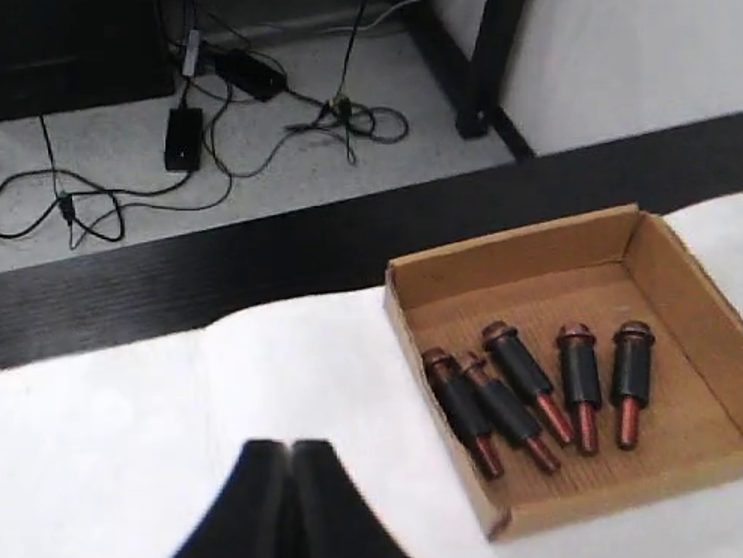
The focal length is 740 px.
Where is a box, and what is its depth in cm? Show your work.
Position in the image: (513, 277)
Endpoints: (543, 225), (619, 508)
Size in the image = sqrt((619 - 543)**2 + (508 - 225)**2) = 293 px
Actual size ~ 16.2 cm
Depth = focal length * actual size / size in the image = 740 * 16.2 / 293 = 40.9 cm
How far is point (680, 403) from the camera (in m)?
0.389
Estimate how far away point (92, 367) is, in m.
0.413
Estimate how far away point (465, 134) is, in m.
1.575
